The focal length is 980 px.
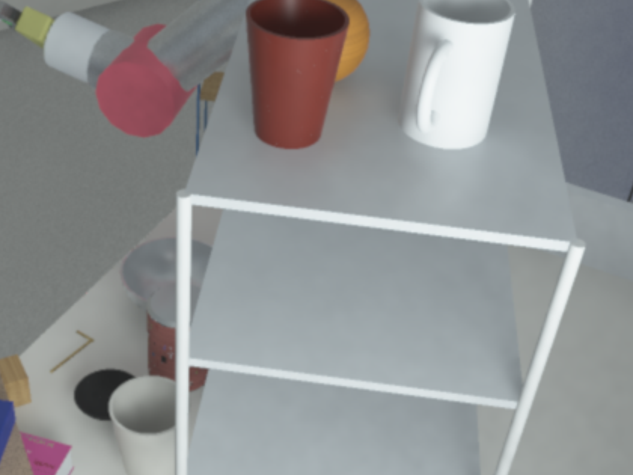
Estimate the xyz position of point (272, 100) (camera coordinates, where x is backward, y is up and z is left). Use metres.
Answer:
(-0.666, 0.093, 0.030)

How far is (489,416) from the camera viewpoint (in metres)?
1.130

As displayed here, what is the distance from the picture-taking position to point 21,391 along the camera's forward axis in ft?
3.482

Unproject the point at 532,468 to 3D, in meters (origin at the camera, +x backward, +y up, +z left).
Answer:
(-1.075, -0.254, -0.238)

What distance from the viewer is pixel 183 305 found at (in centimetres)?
69.0

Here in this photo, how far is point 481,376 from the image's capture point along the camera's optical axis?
2.438 ft

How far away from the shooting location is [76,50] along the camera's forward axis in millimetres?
1224

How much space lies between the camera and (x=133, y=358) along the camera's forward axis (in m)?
1.149

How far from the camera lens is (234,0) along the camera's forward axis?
1.146 metres

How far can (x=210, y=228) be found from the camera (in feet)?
4.472
